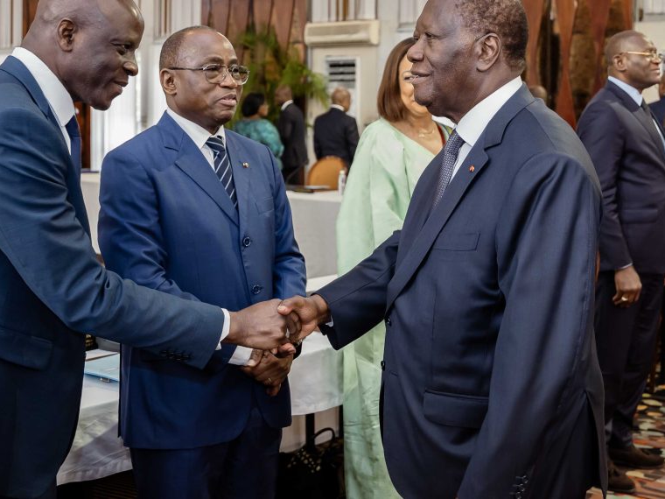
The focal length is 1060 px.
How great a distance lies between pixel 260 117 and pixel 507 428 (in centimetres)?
1037

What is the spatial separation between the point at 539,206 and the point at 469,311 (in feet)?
0.77

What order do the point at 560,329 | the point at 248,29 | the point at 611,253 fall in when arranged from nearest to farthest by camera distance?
the point at 560,329 → the point at 611,253 → the point at 248,29

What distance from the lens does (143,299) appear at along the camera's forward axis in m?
2.17

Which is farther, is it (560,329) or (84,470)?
(84,470)

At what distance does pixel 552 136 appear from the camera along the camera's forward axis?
6.12 ft

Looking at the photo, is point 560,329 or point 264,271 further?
point 264,271

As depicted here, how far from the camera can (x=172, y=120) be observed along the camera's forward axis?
2.66 m

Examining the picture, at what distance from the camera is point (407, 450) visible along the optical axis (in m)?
2.03

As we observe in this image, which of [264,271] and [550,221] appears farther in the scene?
[264,271]

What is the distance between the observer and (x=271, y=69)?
14390 mm

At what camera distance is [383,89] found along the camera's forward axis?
133 inches

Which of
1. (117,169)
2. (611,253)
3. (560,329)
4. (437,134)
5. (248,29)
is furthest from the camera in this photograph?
(248,29)

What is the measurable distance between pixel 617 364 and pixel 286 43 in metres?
11.0

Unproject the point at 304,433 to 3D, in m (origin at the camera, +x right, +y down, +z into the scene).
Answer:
(-0.10, 0.69, 3.95)

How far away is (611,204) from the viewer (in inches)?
164

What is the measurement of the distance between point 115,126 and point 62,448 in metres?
15.2

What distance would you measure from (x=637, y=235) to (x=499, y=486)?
2.70 metres

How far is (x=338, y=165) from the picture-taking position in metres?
8.62

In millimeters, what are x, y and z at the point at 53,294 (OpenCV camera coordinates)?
(-510, 83, 1948)

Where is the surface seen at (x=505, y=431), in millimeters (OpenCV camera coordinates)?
(287, 301, 1747)

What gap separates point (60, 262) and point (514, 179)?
0.84 m

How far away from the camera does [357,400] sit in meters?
3.37
